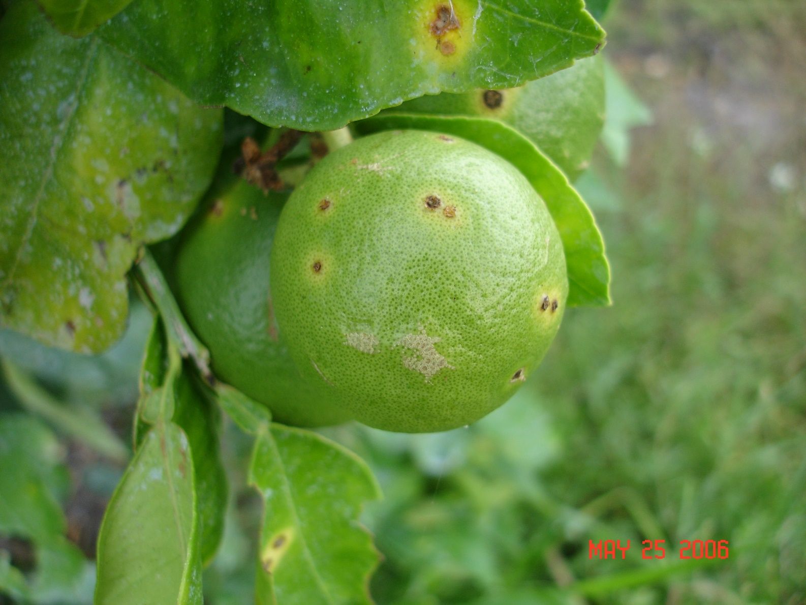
Query: Please compare the unripe lime @ (416,278) and the fruit stem @ (171,314) and say which is nearer to the camera.
Result: the unripe lime
Query: width of the fruit stem @ (171,314)?
Result: roughly 4 mm
Query: Width of the unripe lime @ (416,278) greater than 40 mm? Answer yes or no.
Result: yes
Query: In this picture, how far from the camera is the glossy green leaf @ (543,181)?
Result: roughly 197 mm
